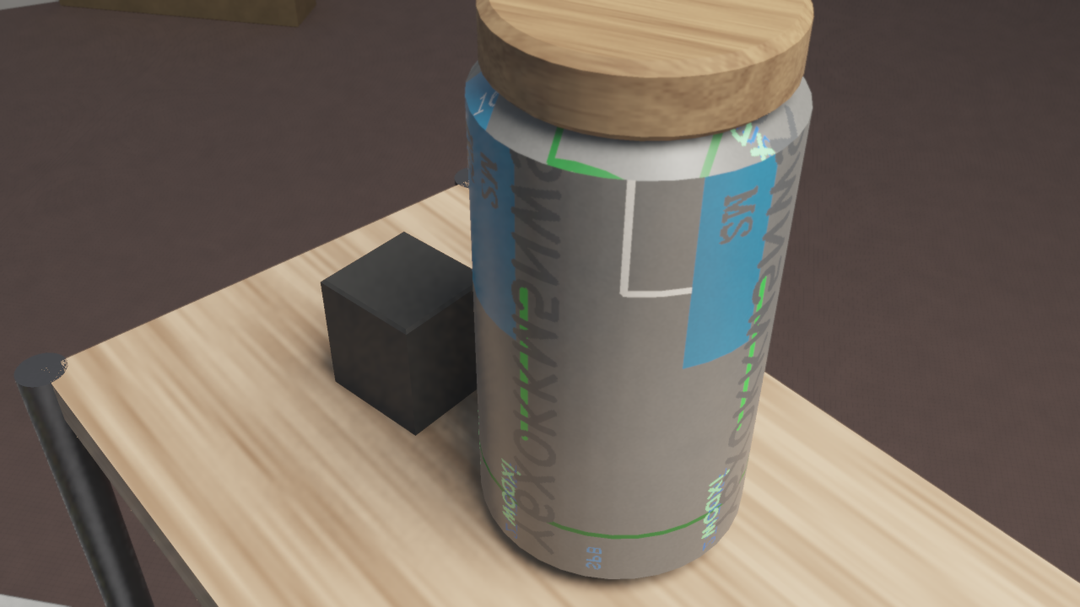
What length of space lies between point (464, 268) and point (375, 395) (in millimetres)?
43

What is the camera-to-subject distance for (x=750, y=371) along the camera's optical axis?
23.2 centimetres

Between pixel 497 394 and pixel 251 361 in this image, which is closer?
pixel 497 394

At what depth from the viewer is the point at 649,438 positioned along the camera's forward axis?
0.227 metres

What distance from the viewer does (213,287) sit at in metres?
2.221

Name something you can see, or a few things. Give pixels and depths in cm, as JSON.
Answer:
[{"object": "block", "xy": [403, 330], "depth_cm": 27.7}]

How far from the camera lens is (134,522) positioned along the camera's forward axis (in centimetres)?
175.5

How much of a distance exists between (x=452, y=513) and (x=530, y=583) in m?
0.029

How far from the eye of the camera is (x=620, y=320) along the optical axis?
0.207 metres

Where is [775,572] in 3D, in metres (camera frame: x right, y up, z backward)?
(0.057, -0.065, -0.265)

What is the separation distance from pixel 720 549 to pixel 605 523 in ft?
0.137

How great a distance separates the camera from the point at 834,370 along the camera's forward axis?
2041mm

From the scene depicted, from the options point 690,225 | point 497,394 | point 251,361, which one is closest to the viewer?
point 690,225

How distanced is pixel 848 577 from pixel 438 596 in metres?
0.098

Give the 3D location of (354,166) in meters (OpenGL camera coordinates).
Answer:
(-0.432, 0.320, -2.578)

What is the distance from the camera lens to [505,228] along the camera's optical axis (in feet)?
0.681

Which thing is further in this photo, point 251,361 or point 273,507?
point 251,361

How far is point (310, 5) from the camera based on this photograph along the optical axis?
321.1 centimetres
